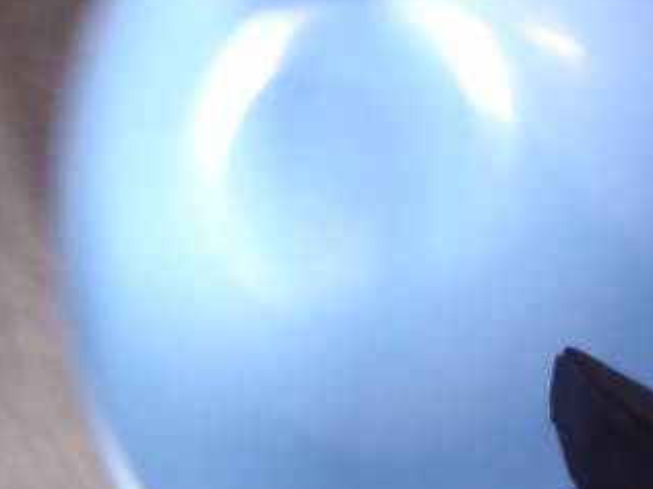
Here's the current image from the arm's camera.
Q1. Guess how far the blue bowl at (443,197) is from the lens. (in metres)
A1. Somewhere near 0.200 m.

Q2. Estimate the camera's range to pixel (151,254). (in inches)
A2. 6.6 in from the camera.

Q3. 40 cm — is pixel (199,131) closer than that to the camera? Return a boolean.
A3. True

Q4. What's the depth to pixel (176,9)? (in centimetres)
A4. Close to 15.9 cm.

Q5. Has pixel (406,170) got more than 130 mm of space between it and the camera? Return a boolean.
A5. True

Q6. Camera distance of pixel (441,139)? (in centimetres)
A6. It's 19.8 cm away.

